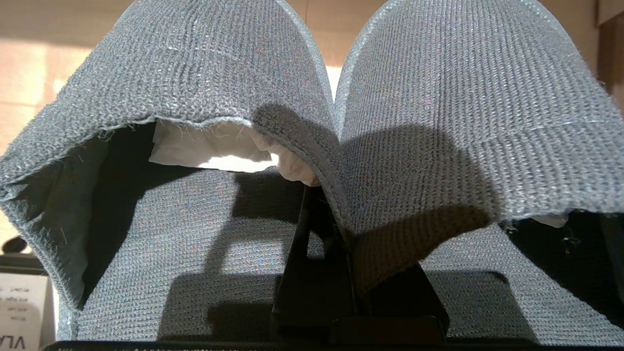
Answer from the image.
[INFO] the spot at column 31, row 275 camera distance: 31.8 cm
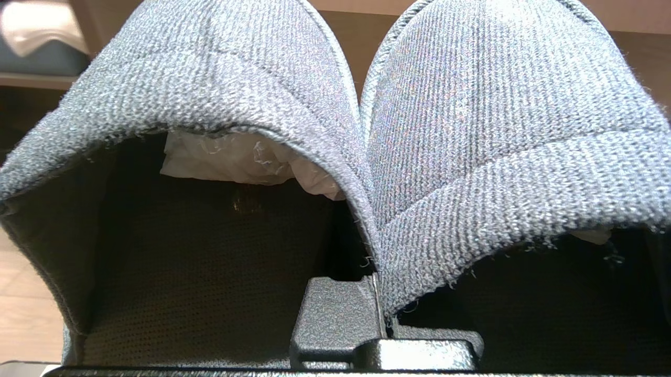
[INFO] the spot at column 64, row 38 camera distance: 70.3 cm
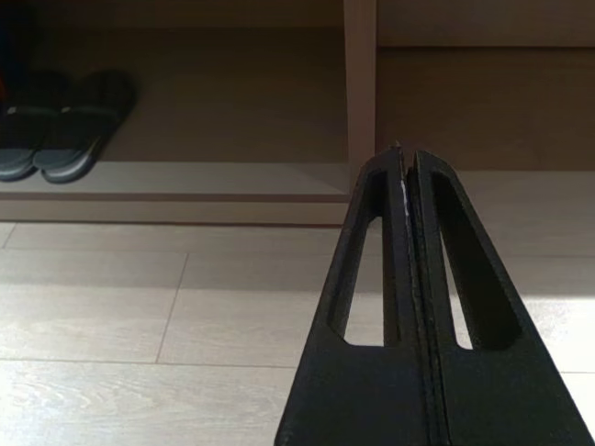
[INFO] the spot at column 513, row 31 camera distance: 123.1 cm
